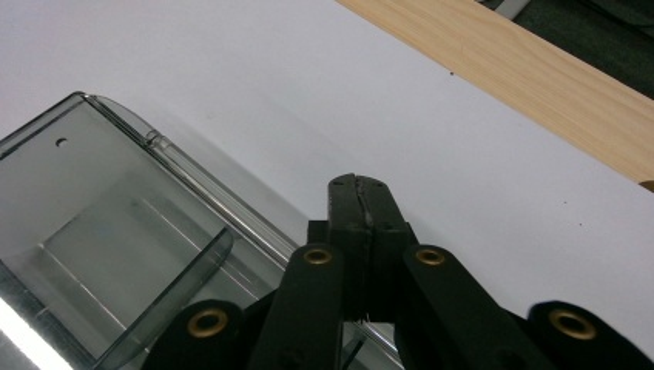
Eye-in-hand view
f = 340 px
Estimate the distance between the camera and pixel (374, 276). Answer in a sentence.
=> Pixel (374, 276) sits about 8 centimeters away.
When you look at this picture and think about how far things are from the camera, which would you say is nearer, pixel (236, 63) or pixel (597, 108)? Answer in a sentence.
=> It looks like pixel (236, 63) is nearer.
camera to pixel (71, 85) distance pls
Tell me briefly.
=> Looks like 16 centimeters.
